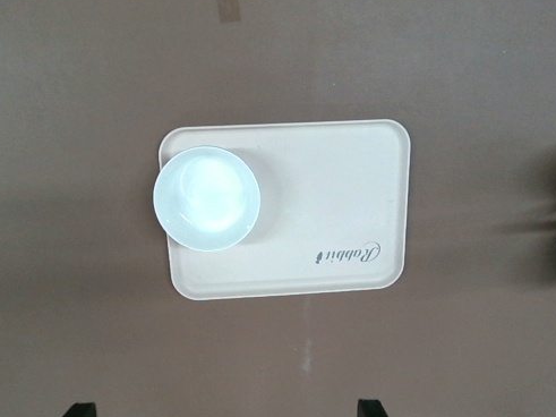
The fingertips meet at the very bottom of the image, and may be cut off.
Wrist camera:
How far is the fingertip position from the white bowl near 206,197? Roughly is fine. -> Around 39 centimeters.
Figure out the three-component gripper-frame offset to the tray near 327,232. Roughly is fine. -> Right by 10 centimeters / up by 4 centimeters / forward by 41 centimeters.
